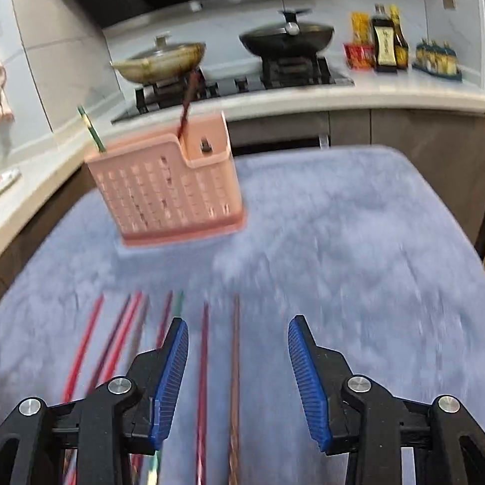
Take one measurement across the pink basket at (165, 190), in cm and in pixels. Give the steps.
Actual size ≈ 15.9 cm
Edge pixels: (152, 128), (176, 241)
Size in pixels = √((176 − 152)² + (241 − 128)²) = 116 px
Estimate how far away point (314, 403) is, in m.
0.077
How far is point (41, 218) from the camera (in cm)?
60.0
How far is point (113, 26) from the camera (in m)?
0.987
